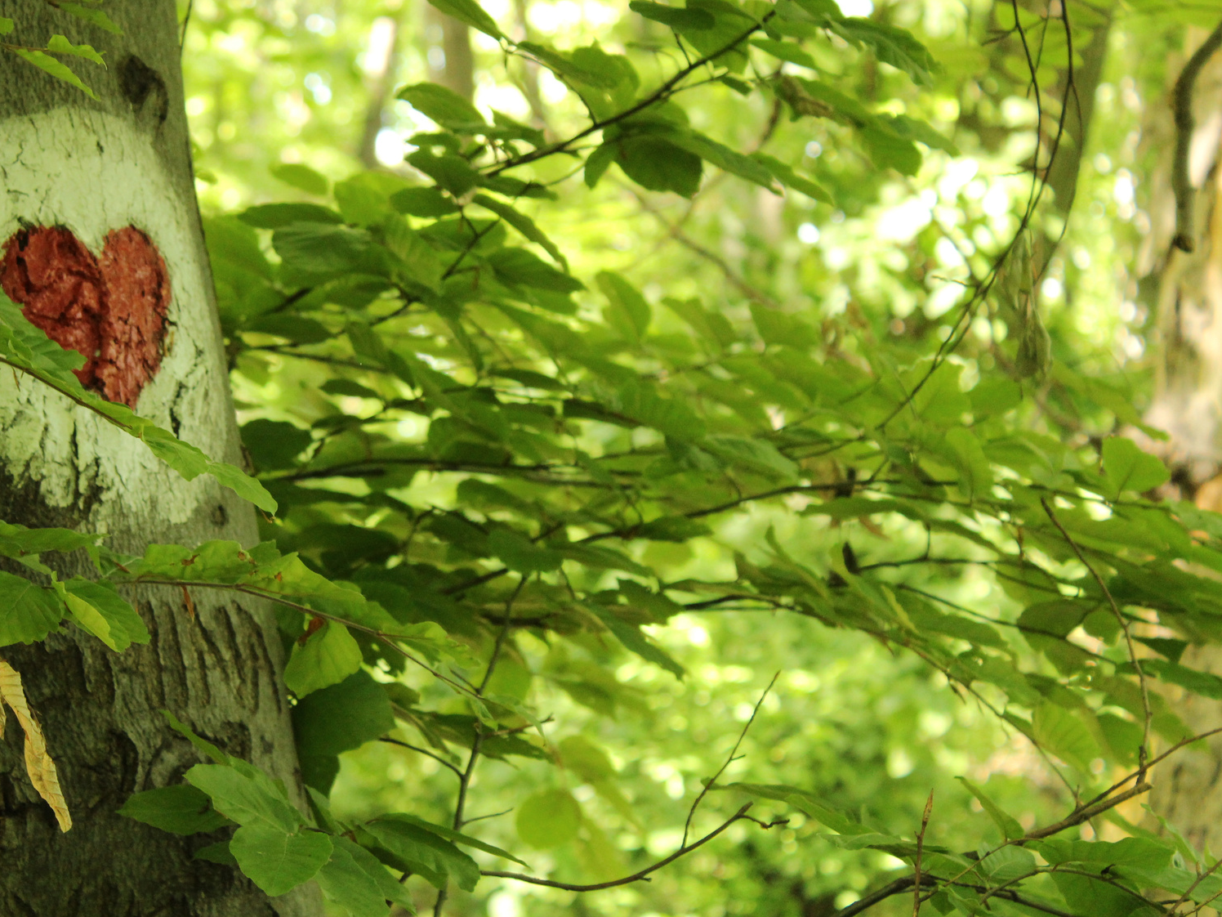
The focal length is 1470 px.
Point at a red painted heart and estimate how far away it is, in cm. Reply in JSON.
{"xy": [93, 301], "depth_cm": 69.4}
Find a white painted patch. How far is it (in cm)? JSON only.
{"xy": [19, 407], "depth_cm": 66.3}
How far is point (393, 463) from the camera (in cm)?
97.9
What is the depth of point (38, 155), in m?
0.695
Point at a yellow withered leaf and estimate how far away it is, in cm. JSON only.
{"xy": [34, 746], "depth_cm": 58.4}
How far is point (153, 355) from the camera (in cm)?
71.2
